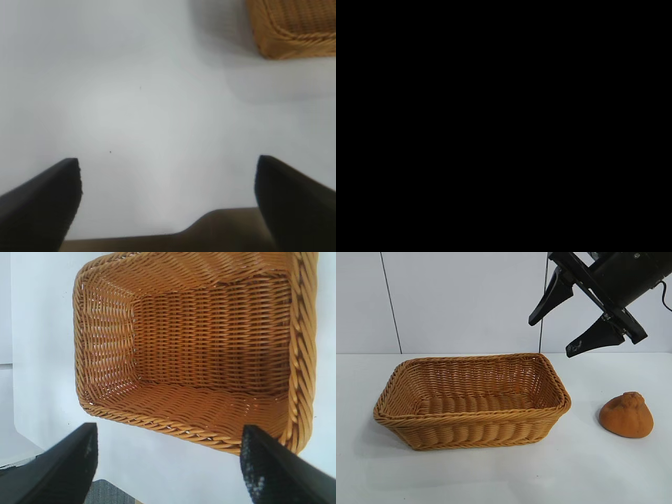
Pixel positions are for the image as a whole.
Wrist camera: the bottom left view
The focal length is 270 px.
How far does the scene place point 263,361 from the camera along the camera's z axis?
0.275m

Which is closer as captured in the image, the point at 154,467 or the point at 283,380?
the point at 283,380

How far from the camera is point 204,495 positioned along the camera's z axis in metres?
0.342

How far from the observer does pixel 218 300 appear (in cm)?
30.0

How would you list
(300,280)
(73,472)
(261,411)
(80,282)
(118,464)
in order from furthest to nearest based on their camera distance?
(118,464) → (80,282) → (261,411) → (300,280) → (73,472)

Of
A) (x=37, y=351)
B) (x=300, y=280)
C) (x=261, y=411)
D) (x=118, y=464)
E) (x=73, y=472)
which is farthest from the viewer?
(x=37, y=351)

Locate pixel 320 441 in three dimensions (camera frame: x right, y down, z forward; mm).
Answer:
(139, 62, 252)

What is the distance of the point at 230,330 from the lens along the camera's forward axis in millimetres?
295

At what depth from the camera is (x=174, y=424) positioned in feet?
0.818

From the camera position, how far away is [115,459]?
450mm

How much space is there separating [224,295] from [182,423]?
146 mm

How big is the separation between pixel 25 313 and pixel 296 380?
23.87 inches

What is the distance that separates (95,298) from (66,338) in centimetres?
19.5

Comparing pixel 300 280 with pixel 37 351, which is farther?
pixel 37 351

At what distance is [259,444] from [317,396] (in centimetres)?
18.0

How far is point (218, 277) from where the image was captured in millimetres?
286

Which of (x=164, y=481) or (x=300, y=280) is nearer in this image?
(x=300, y=280)

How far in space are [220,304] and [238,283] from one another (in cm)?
2.8

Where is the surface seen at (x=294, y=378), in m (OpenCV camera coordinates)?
(0.079, 0.002, 0.172)

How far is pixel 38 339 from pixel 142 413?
0.402 meters

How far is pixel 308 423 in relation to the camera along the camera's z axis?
172 millimetres

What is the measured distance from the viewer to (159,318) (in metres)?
0.358

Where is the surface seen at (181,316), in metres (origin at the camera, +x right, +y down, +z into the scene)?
(0.015, -0.072, 0.335)
